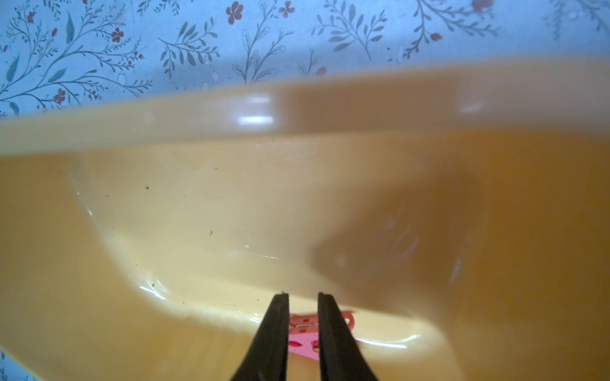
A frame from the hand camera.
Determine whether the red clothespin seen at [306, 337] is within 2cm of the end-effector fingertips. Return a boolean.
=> false
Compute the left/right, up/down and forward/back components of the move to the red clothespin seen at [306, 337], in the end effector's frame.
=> 0.1cm to the right / 4.2cm down / 1.2cm forward
